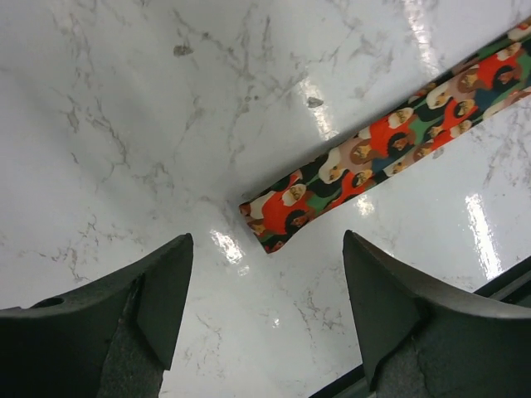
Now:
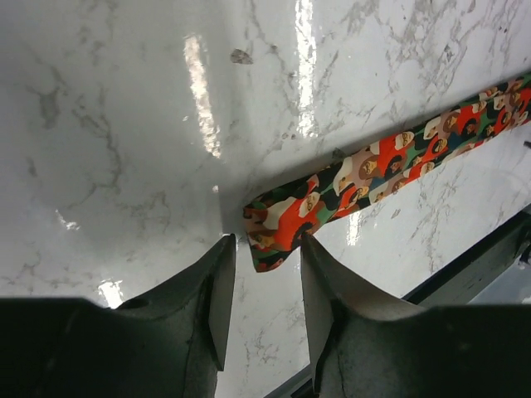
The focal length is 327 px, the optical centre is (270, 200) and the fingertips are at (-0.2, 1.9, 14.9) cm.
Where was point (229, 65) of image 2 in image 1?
[175, 59]
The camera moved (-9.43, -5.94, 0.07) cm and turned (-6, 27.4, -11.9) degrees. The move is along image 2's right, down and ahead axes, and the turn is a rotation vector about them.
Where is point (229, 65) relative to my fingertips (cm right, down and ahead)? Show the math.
Match in image 1: (175, 59)
Lens distortion: small
Without the rotation = (175, 59) rotated by (6, -27.4, 11.9) degrees = (-1, -79)
Shift in x = -1 - 229 = -230 px
Pixels from centre = -1 - 270 = -271 px
Depth = (focal length * move right - pixels from centre * move ahead) / shift = (327 * (-9.43) - (-271) * 0.07) / (-230) = (-3083.61 - (-18.97)) / (-230) = -3064.64 / (-230) = 13.3 cm
Right of the camera = (x - centre x) * depth / focal length = (229 - 270) * 13.3 / 327 = -1.7 cm
Down from the camera = (y - centre y) * depth / focal length = (65 - 200) * 13.3 / 327 = -5.5 cm
From the fingertips = (right, down, depth) - fingertips = (-1.7, -5.5, 13.3) - (-0.2, 1.9, 14.9) = (-1.5, -7.4, -1.6) cm
If I closed now, would that point be between the fingertips? no
